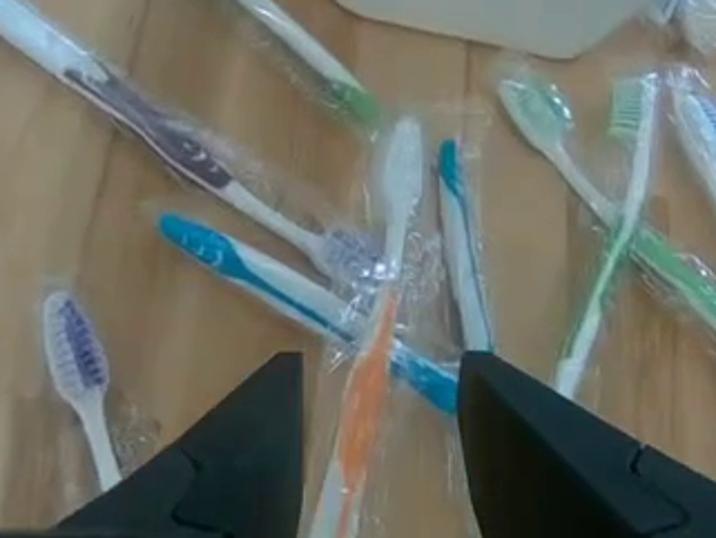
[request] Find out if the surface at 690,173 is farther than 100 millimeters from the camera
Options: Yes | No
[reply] Yes
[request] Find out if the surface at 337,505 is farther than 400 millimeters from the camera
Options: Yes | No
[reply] No
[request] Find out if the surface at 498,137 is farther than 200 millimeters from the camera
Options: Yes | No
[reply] Yes
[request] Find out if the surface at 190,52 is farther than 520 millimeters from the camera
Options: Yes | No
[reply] No
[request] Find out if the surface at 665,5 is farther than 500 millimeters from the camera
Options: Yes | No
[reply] No
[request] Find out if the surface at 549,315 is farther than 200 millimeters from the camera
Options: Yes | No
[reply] Yes
